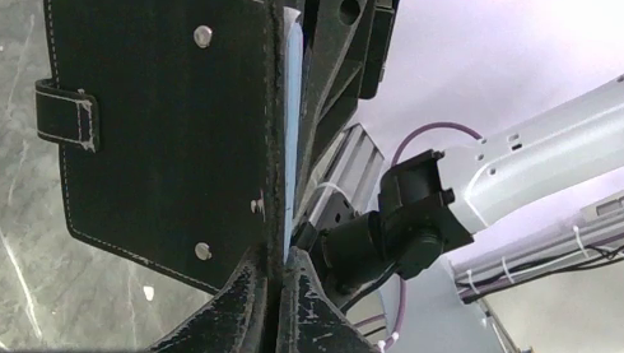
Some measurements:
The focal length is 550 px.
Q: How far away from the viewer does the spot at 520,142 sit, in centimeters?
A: 43.6 centimeters
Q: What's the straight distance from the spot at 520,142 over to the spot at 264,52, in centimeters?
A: 35.2 centimeters
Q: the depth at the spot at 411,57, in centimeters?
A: 73.0 centimeters
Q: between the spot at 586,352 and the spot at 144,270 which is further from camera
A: the spot at 586,352
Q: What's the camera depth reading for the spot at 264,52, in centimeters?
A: 13.0 centimeters
